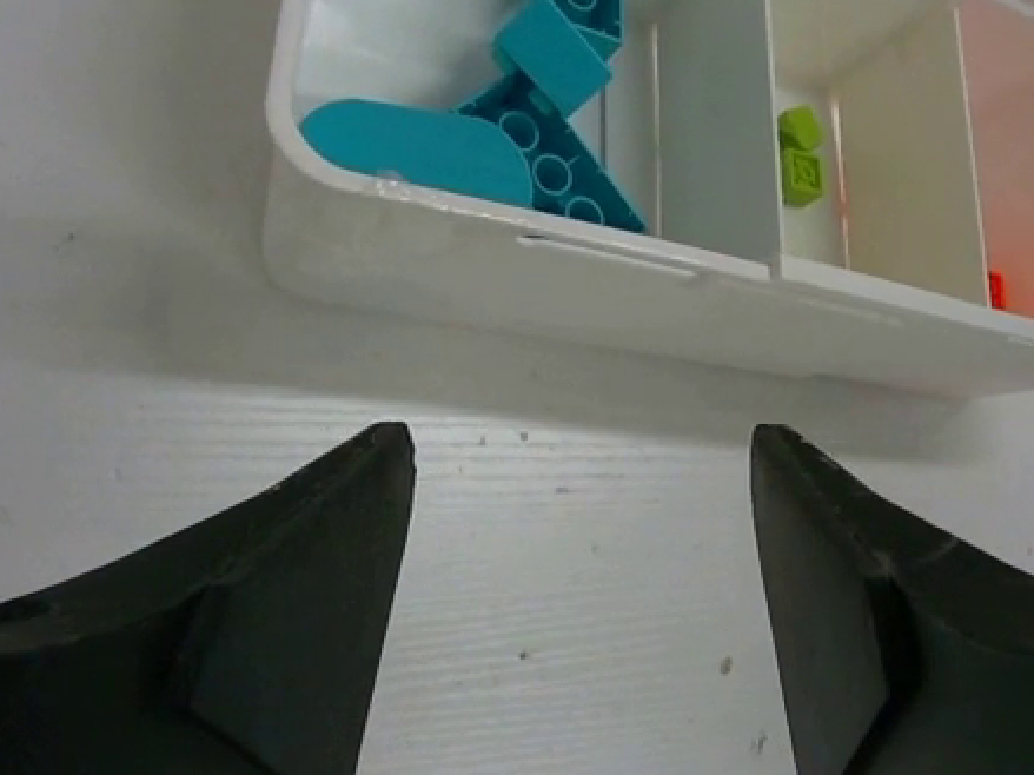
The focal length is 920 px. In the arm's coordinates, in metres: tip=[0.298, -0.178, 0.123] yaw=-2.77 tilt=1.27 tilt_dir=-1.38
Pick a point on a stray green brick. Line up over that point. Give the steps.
Stray green brick: pixel (799, 166)
Where the gripper would land: (388, 532)
Error right in the image ~ 0.137 m
Error up in the image ~ 0.140 m
Image right, in the arm's axes = (cos(yaw), sin(yaw)) = (cos(-2.77), sin(-2.77)) = (-0.932, -0.363)
Image up, in the arm's axes = (-sin(yaw), cos(yaw)) = (0.363, -0.932)
Move = error right * image right + error up * image up = 0.137 * (-0.932, -0.363) + 0.140 * (0.363, -0.932) = (-0.077, -0.180) m
New position = tip + move = (0.298, -0.178) + (-0.077, -0.180) = (0.221, -0.358) m
Distance to move = sqrt((-0.077)**2 + (-0.180)**2) = 0.196 m
Lined up already (within 0.02 m)? 0.196 >= 0.02, so no
